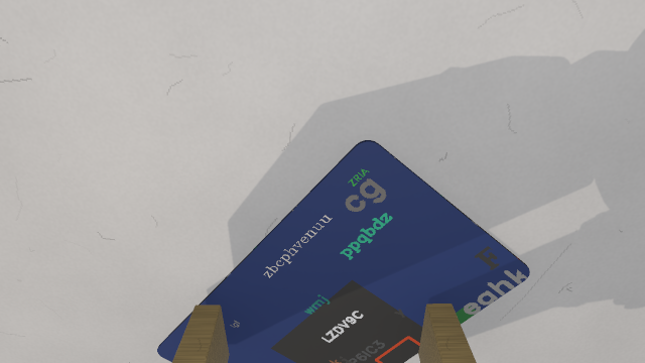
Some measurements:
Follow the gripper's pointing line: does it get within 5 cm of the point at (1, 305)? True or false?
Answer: False
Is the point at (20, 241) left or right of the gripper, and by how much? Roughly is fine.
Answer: Left by 7 cm
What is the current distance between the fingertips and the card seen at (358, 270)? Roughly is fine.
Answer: 2 cm
